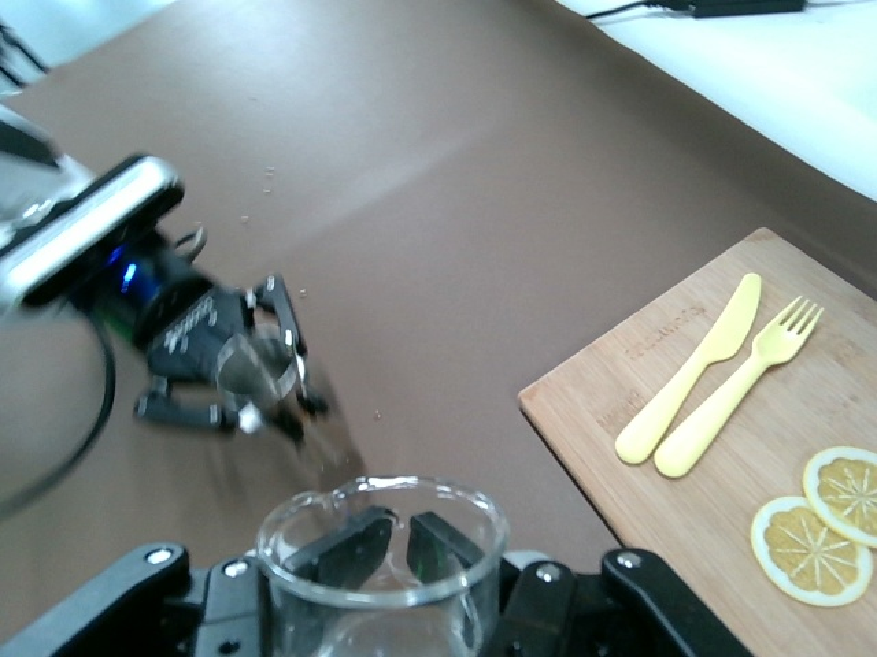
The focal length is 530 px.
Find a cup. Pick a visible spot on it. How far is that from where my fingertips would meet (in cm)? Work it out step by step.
Where the fingertips would meet: at (407, 523), depth ≈ 16.4 cm
Cup: at (381, 564), depth ≈ 13.3 cm
Ahead = object depth - fingertip depth = 13.3 - 16.4 = -3.1 cm
Right of the fingertips ≈ -0.4 cm
Down from the fingertips ≈ -0.1 cm
Straight-line distance = √(ahead² + right² + down²) = √((-3.1)² + (-0.4)² + (-0.1)²) = 3.1 cm
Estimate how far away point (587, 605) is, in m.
0.101
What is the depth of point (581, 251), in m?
0.468
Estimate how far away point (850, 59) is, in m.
0.491
